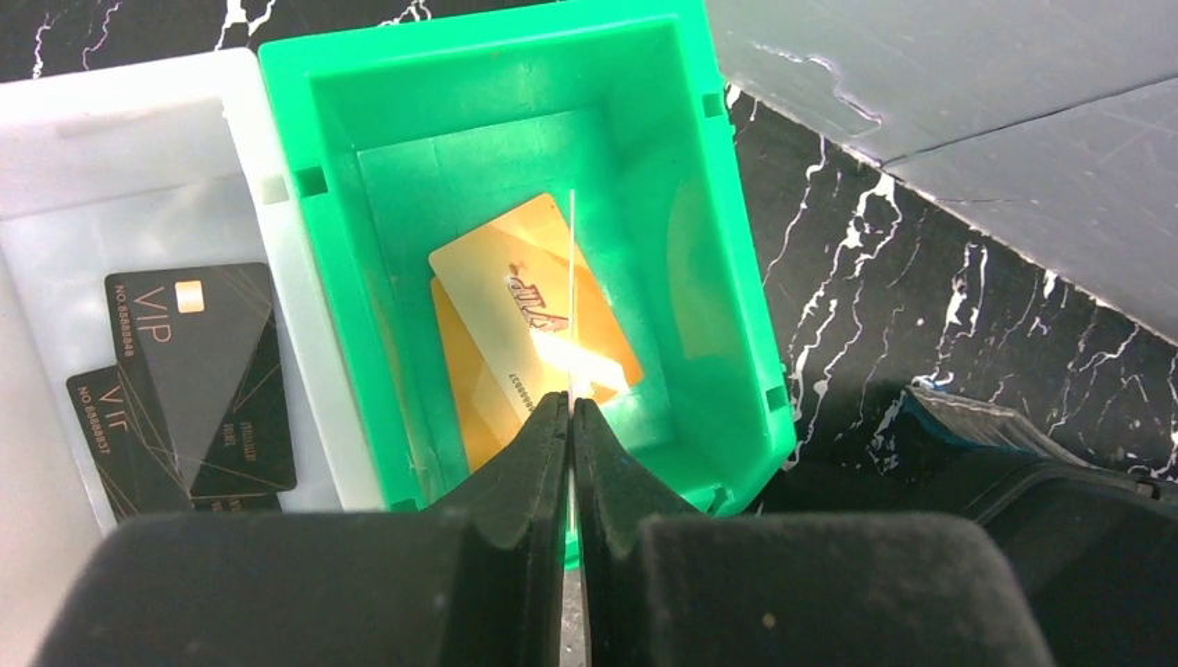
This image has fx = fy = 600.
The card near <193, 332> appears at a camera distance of 21.5 cm.
